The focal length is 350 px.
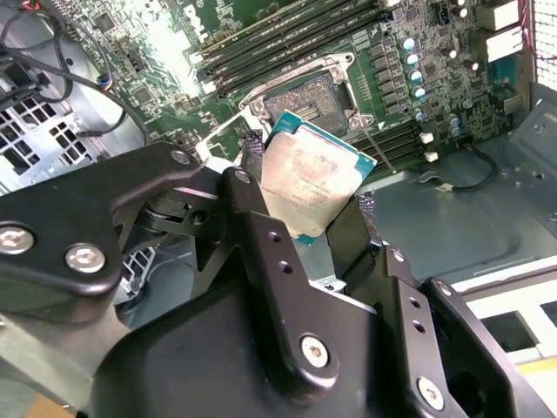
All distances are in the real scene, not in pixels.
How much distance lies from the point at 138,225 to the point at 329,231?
0.284ft

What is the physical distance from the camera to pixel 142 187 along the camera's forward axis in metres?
0.084

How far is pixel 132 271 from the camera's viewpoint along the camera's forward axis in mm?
330

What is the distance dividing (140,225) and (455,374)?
0.098 m

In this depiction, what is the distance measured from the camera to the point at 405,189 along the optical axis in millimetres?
318

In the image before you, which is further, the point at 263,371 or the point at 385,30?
the point at 385,30

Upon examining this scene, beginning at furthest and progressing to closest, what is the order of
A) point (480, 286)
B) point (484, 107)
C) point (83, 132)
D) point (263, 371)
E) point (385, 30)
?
1. point (83, 132)
2. point (484, 107)
3. point (385, 30)
4. point (480, 286)
5. point (263, 371)

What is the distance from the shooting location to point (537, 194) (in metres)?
0.237

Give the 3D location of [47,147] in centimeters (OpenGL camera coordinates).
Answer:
(-19.2, 5.0, -28.6)

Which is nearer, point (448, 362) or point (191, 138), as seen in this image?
point (448, 362)

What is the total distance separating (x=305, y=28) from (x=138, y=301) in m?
0.294

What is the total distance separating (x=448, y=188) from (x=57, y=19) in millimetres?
333

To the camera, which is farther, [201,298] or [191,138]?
[191,138]

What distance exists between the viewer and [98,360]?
0.187 feet

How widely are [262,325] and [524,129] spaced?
0.272 m

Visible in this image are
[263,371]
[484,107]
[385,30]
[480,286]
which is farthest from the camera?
[484,107]

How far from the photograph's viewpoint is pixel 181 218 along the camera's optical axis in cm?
10.4

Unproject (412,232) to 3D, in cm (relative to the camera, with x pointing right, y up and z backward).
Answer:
(10.7, -2.0, -27.1)

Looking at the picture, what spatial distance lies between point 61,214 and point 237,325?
0.130ft

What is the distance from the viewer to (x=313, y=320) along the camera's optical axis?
2.67 inches

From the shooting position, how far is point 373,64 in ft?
0.890

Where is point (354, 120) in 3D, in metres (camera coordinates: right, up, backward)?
(0.067, 0.075, -0.299)

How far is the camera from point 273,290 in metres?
0.070
